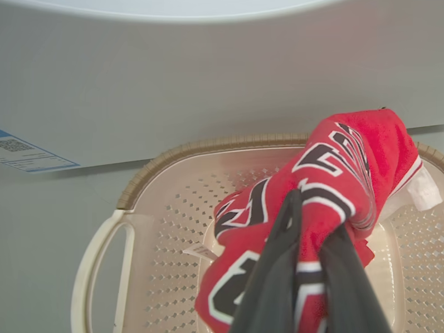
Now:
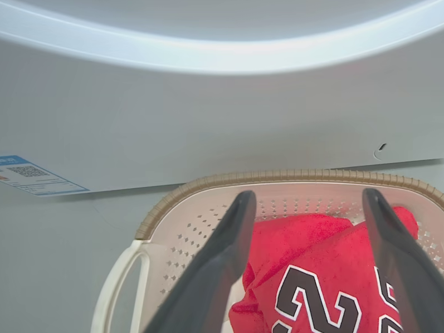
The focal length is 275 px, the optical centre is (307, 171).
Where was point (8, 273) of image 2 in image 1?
[5, 250]
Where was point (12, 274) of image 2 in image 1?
[9, 251]
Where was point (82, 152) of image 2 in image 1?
[62, 123]
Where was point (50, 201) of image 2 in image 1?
[42, 178]
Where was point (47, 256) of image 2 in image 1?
[42, 233]
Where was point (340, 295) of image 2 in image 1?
hidden
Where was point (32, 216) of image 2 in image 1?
[25, 194]
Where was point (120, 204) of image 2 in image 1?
[112, 179]
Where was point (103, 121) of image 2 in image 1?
[78, 86]
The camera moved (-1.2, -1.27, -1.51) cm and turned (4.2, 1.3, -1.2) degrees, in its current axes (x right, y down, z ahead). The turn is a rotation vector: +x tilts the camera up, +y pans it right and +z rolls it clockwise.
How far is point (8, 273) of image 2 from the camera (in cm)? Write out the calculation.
Match in image 1: (5, 250)
Lens distortion: too large to triangulate
Estimated depth ≈ 29.8 cm
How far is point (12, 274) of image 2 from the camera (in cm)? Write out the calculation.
Match in image 1: (9, 251)
Lens distortion: too large to triangulate
Estimated depth ≈ 29.8 cm
